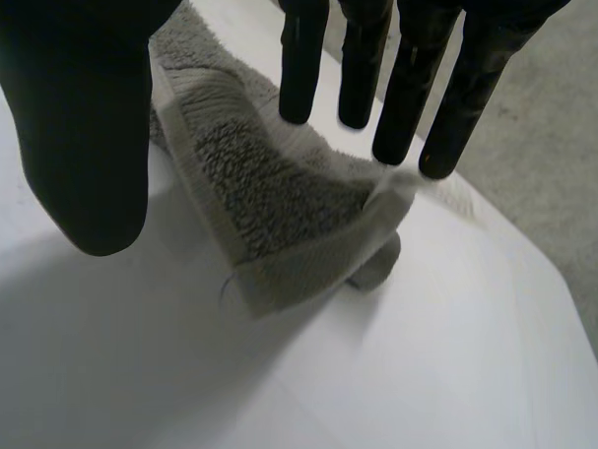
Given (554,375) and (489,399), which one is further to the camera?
(554,375)

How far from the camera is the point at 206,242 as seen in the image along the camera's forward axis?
171 mm

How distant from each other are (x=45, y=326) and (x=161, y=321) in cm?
3.5

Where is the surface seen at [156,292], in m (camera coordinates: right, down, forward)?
(-0.052, 0.025, 0.141)

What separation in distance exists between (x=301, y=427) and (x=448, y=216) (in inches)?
12.43

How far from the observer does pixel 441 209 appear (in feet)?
1.33

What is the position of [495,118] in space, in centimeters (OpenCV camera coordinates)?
(28.6, -15.5, 56.4)

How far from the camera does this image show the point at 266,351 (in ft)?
0.51

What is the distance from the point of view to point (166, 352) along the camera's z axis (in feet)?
0.43

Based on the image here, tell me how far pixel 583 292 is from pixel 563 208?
0.14 m

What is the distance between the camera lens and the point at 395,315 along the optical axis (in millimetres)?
220

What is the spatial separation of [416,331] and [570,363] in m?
0.23

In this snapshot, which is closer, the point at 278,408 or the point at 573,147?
the point at 278,408

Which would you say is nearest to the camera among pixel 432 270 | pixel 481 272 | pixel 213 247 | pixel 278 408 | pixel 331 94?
pixel 278 408

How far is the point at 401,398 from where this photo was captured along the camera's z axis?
18.2 centimetres

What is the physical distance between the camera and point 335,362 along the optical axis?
17.1 centimetres

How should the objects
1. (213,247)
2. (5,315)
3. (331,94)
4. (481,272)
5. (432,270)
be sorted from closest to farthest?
(5,315) < (213,247) < (432,270) < (481,272) < (331,94)

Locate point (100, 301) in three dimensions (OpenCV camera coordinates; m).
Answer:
(-0.065, 0.026, 0.127)

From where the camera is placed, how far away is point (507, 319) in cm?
32.1

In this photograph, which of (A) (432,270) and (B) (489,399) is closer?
(B) (489,399)

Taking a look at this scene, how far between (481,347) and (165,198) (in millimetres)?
224

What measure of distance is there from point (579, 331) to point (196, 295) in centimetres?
47.8

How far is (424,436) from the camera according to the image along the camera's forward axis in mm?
176
